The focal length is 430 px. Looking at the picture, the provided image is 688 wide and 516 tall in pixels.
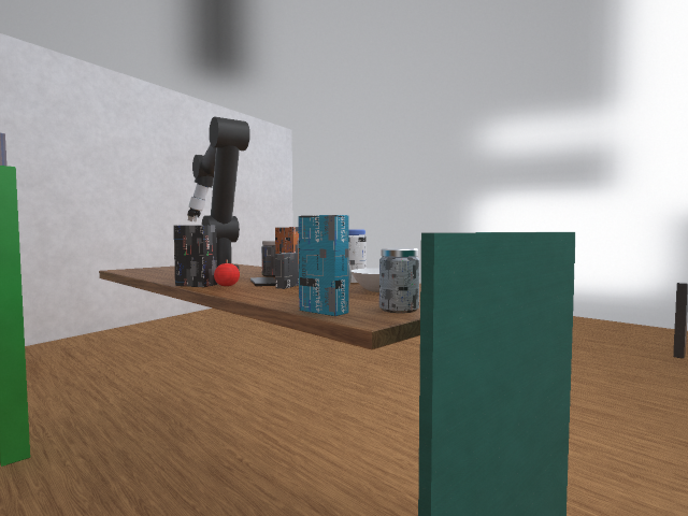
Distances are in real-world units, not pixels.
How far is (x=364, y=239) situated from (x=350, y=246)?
0.154 feet

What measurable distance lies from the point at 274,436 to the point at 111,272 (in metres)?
1.039

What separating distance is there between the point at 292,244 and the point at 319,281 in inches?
20.31

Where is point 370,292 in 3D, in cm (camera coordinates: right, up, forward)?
(6.3, -8.3, 101.6)

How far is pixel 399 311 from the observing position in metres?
0.762

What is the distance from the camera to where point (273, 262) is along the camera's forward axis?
1.357 meters

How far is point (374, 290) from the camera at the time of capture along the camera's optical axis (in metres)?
1.019

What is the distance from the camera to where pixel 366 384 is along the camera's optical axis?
2656 mm

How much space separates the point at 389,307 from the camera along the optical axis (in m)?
0.766

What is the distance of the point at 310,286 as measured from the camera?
30.39 inches

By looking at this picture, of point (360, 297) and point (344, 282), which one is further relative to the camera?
point (360, 297)

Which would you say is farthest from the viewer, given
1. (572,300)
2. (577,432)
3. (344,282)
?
(577,432)

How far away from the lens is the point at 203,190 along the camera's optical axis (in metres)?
1.616

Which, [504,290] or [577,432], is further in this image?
[577,432]

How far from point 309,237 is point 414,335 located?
0.253 m

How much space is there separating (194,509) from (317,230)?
125.3 cm

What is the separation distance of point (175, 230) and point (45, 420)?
5.638ft

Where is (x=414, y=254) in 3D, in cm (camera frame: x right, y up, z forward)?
(12.7, 0.7, 76.6)

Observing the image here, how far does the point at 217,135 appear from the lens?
1.227m

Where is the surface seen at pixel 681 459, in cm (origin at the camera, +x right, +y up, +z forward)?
(140.9, -84.3, 178.1)

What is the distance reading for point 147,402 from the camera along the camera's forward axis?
2378 millimetres

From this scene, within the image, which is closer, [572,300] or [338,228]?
[338,228]

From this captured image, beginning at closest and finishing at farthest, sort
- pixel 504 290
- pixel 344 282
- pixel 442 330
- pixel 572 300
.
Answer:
pixel 442 330
pixel 504 290
pixel 344 282
pixel 572 300
